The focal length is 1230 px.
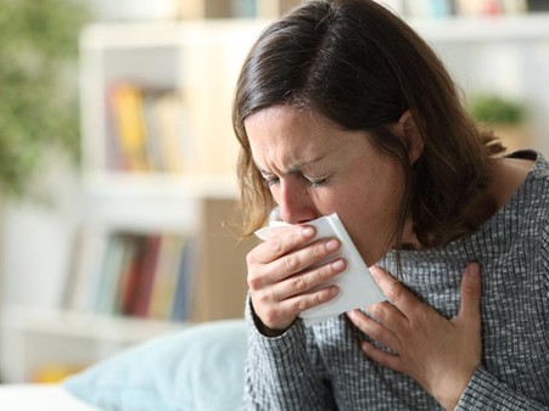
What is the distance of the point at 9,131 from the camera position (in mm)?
4075

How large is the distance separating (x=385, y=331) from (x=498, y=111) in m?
1.68

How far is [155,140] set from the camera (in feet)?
12.2

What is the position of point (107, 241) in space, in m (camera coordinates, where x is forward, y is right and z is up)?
(3.90, -0.53, -0.11)

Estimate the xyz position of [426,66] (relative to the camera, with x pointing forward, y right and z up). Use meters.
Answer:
(1.43, 0.18, 0.16)

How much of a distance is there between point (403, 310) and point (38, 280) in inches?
123

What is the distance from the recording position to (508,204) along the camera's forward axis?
1492mm

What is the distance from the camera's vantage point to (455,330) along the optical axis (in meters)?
1.54

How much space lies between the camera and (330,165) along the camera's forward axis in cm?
138

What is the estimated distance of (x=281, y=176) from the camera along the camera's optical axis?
4.55ft

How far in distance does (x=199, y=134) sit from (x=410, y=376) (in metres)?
2.04

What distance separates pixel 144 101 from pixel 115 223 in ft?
2.04

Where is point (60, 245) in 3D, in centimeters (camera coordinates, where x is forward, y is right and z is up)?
(446, -78, -14)

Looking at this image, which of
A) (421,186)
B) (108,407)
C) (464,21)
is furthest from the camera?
(464,21)

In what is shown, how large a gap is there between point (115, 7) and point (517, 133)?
1607 millimetres

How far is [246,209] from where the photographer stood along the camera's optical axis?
1.64 m

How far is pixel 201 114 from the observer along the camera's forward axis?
3.54m

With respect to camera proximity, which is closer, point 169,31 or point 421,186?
point 421,186

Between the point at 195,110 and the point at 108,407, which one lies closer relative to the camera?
the point at 108,407

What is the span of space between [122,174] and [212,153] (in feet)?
1.23

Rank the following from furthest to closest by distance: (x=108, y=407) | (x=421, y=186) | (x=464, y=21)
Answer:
1. (x=464, y=21)
2. (x=108, y=407)
3. (x=421, y=186)

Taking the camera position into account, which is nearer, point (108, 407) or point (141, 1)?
point (108, 407)

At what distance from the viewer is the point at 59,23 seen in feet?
13.5
